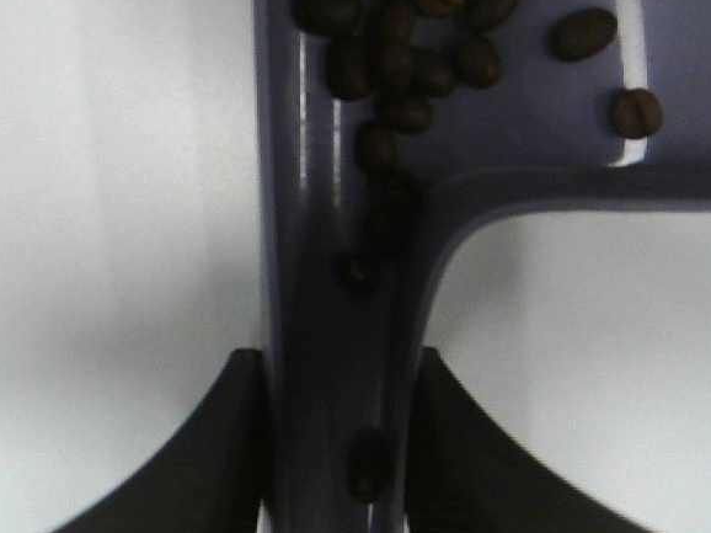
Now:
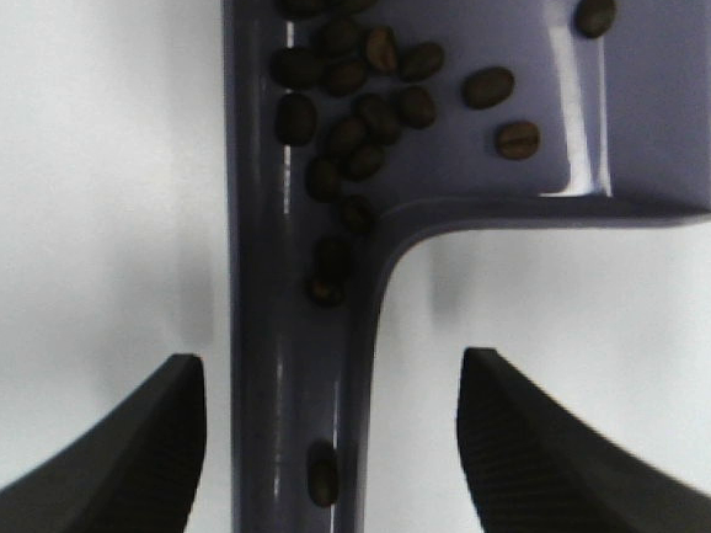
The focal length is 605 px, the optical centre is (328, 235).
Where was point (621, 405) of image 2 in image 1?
out of view
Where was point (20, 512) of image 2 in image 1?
on the gripper
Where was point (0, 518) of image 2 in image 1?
on the gripper
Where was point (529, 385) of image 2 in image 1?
on the gripper
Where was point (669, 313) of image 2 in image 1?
out of view
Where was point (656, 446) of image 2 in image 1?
out of view
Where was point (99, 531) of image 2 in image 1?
on the gripper
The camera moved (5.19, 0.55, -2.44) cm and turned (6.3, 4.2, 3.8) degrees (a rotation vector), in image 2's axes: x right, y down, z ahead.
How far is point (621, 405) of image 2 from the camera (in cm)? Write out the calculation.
Same point in image 1: out of view, so can't triangulate
Depth ~ 15.7 cm
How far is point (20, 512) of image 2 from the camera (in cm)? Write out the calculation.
Same point in image 1: it moves with the camera, so can't triangulate
Depth ~ 6.8 cm
